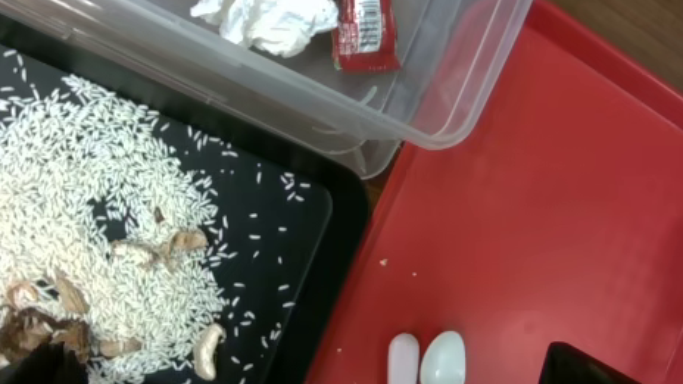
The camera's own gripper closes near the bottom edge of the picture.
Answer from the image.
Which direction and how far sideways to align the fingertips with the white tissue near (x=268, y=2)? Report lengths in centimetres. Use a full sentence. Measured left/right from the fingertips, the white tissue near (x=268, y=2) sits 2.4 cm left.
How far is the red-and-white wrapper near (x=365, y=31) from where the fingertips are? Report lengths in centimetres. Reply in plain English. Distance from the fingertips to the red-and-white wrapper near (x=365, y=31): 22.9 cm.
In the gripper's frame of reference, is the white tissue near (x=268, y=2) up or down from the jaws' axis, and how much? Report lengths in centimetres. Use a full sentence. In the gripper frame, the vertical correction needed to align with the white tissue near (x=268, y=2) is 5.5 cm up.
